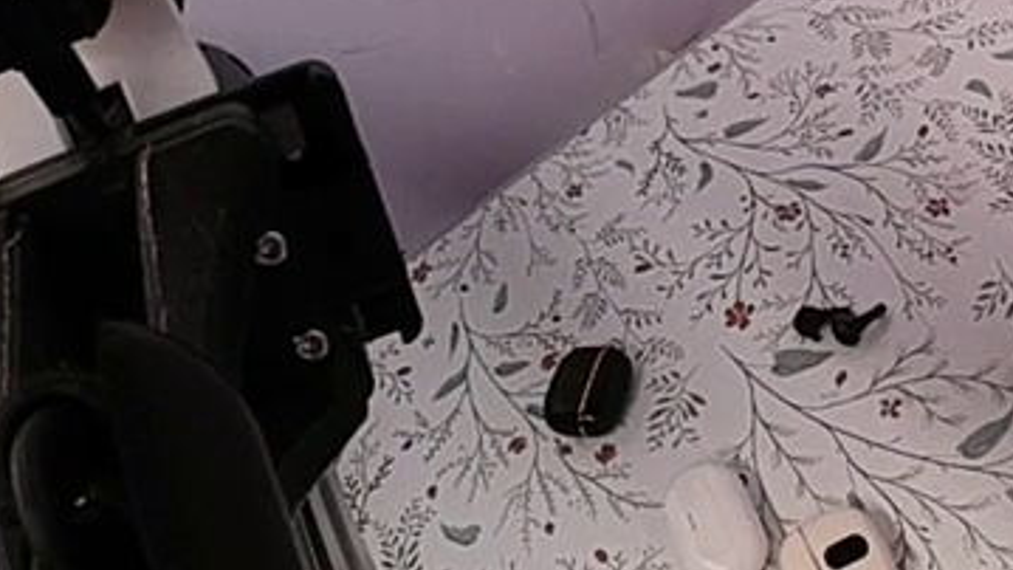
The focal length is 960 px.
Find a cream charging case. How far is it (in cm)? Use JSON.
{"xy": [715, 523], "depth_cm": 41.0}
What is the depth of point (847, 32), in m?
0.63
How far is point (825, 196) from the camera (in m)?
0.54
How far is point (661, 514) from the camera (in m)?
0.46
